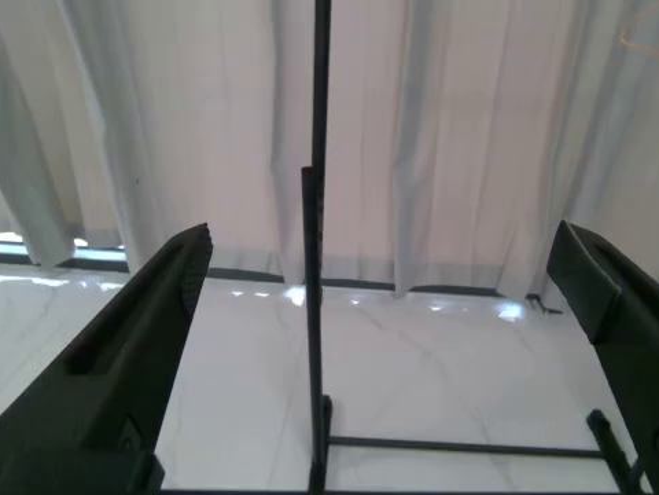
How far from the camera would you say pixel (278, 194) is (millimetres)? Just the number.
1501
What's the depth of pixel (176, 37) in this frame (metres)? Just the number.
1.296
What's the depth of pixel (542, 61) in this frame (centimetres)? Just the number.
123.2
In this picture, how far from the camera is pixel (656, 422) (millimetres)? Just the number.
135
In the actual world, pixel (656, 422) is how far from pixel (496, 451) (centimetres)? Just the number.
107.4
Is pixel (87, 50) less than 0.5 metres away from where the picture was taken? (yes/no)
No
